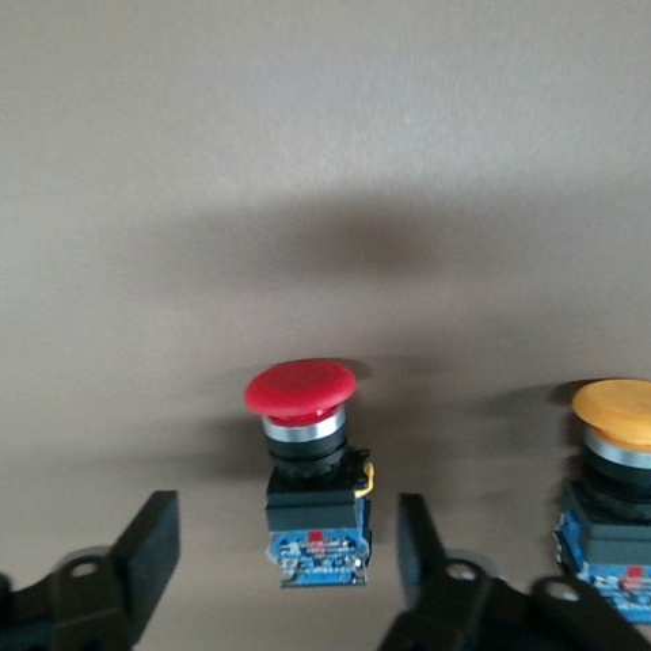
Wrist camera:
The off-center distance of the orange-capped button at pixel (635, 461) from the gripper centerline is 108 mm to the right.
